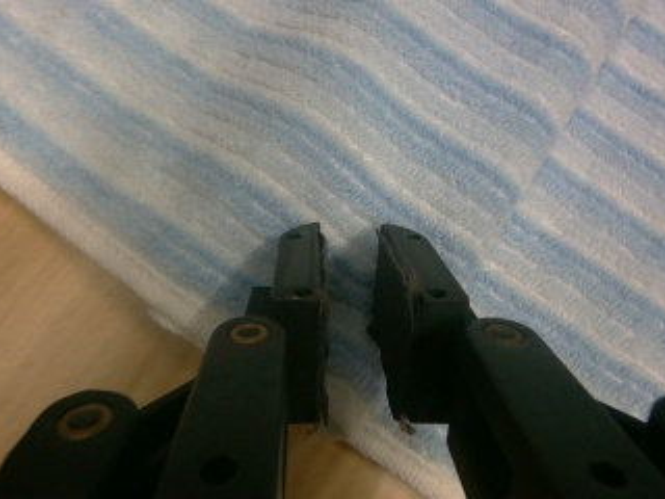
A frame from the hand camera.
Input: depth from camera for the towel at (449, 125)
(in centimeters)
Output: 13.1
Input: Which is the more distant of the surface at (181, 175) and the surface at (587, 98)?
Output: surface at (587, 98)
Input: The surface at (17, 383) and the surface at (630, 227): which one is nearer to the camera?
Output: surface at (17, 383)
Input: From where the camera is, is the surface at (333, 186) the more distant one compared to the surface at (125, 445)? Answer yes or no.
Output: Yes
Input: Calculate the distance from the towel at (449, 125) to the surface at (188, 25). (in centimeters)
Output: 8.0
